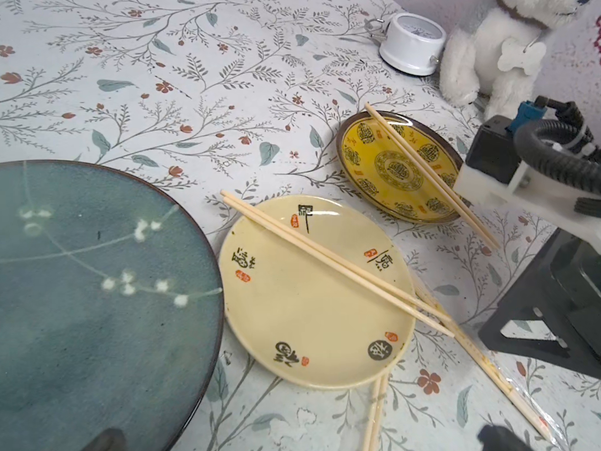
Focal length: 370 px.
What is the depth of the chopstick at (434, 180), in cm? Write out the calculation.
Actual size ≈ 19.6 cm
Opposite edges: (364, 106), (500, 249)
Size in the image = √((500 - 364)² + (249 - 106)²) = 197 px
Depth = focal length · actual size / size in the image = 370 · 19.6 / 197 = 36.8 cm
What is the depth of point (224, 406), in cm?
22.0
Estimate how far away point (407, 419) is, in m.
0.244
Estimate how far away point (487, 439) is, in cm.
8.8
